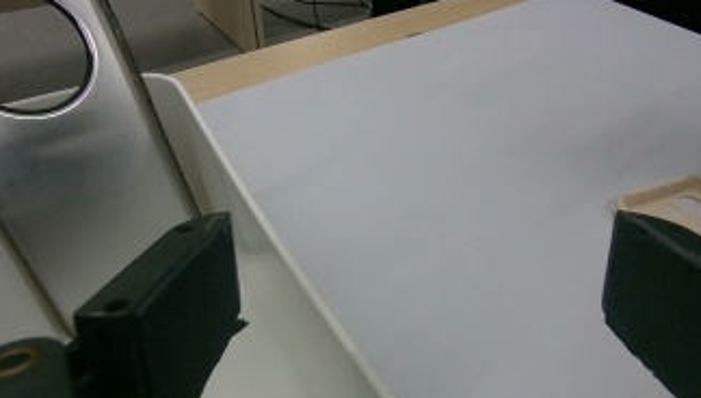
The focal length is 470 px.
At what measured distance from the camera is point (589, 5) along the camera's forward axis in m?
0.56

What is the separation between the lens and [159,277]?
2.90 inches

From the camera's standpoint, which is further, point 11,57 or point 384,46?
point 11,57

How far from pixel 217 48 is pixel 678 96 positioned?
5.857 feet

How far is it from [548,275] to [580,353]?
0.165ft

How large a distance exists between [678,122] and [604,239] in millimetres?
179

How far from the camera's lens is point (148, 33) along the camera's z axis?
2018 mm

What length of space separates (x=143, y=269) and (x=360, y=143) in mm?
291

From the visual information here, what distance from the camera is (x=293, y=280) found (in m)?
0.15

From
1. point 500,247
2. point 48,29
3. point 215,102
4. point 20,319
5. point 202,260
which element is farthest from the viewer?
point 48,29

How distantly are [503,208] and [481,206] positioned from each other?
0.048 feet

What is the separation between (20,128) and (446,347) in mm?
219

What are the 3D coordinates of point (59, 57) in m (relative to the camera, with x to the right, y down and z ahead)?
(-1.113, -0.545, 1.884)

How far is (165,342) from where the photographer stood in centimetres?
7.2

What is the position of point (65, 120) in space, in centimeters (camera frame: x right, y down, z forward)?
(-12.7, -3.5, 22.0)

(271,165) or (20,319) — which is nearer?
(20,319)

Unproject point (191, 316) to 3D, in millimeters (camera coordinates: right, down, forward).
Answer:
(-26, 20, 80)

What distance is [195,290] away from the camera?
0.08 m

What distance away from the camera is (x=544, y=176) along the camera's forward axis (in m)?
0.33

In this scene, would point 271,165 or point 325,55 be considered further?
point 325,55

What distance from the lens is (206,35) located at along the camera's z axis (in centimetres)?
199.3

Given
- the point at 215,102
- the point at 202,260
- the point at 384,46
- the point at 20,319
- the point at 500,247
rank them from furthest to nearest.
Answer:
the point at 384,46 → the point at 215,102 → the point at 500,247 → the point at 20,319 → the point at 202,260

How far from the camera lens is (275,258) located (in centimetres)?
16.4
